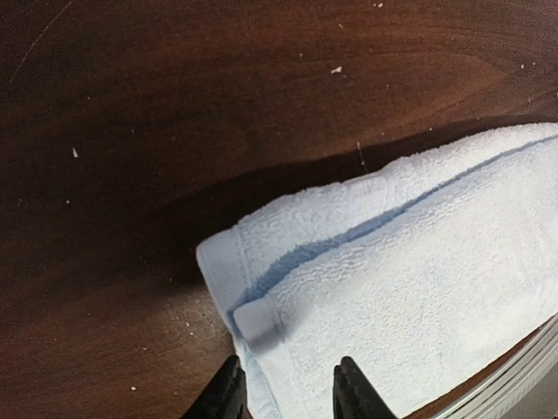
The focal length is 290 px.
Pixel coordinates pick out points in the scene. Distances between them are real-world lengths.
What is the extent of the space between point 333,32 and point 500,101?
0.412ft

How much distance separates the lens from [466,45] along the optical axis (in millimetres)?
134

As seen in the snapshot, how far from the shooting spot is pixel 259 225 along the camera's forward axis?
11.1cm

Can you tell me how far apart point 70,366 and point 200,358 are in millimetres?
80

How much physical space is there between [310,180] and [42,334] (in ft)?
0.540

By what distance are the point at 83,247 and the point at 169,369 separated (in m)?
0.077

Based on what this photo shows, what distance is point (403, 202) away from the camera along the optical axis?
0.411 feet

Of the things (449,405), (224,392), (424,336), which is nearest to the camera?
(224,392)

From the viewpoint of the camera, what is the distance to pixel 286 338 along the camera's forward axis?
0.121 m

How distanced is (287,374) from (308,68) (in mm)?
142

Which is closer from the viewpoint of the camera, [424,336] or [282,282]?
[282,282]

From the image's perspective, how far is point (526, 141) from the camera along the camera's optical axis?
15.0 centimetres

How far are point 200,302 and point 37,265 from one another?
0.085m

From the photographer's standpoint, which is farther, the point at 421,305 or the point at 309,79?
the point at 421,305

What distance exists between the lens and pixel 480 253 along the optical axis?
0.152 meters

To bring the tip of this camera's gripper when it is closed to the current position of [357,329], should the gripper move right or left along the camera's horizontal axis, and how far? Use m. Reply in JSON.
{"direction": "right", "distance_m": 0.035}

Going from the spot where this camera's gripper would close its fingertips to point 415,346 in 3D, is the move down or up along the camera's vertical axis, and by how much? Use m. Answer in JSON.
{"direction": "down", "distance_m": 0.023}

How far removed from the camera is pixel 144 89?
10.4 cm

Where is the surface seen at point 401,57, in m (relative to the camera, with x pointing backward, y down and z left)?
(-0.127, -0.082, -0.059)

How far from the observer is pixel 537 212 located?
0.162m

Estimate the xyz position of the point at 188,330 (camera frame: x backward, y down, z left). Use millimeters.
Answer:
(-131, 55, 48)

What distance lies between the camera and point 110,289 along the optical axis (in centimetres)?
11.8

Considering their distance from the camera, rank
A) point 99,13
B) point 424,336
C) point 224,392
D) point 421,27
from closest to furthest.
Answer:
point 224,392, point 99,13, point 421,27, point 424,336

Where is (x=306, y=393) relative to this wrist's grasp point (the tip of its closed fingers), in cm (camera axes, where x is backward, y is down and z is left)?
(-4.2, 3.9, -1.0)

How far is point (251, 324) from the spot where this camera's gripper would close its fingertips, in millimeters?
27

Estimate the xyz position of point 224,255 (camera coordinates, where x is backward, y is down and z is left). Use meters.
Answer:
(-0.108, 0.014, 0.023)
